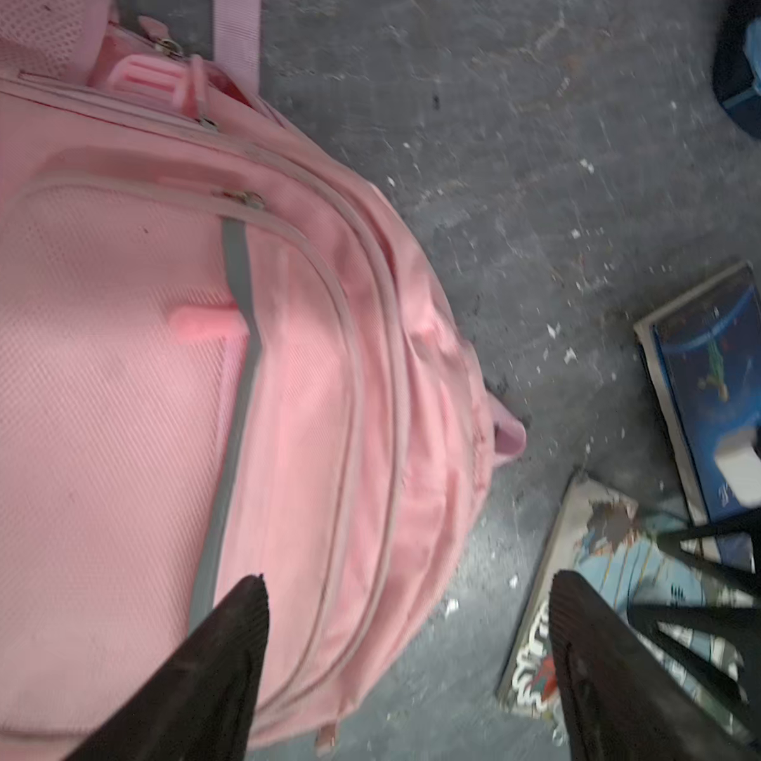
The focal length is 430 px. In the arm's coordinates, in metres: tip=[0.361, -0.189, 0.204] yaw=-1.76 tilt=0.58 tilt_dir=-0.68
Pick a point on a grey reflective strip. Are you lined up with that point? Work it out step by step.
Grey reflective strip: pixel (235, 247)
Where the gripper would land: (332, 485)
Gap right in the image ≈ -0.045 m
Gap up in the image ≈ 0.101 m
Image right, in the arm's axes = (cos(yaw), sin(yaw)) = (cos(-1.76), sin(-1.76)) = (-0.188, -0.982)
Image up, in the arm's axes = (-sin(yaw), cos(yaw)) = (0.982, -0.188)
Move = gap right × image right + gap up × image up = -0.045 × (-0.188, -0.982) + 0.101 × (0.982, -0.188) = (0.108, 0.025) m
Target = tip + move = (0.361, -0.189) + (0.108, 0.025) = (0.469, -0.164) m
Length of the move = √(0.108² + 0.025²) = 0.111 m
Lined up (within 0.02 m)? 0.111 ≥ 0.02, so no
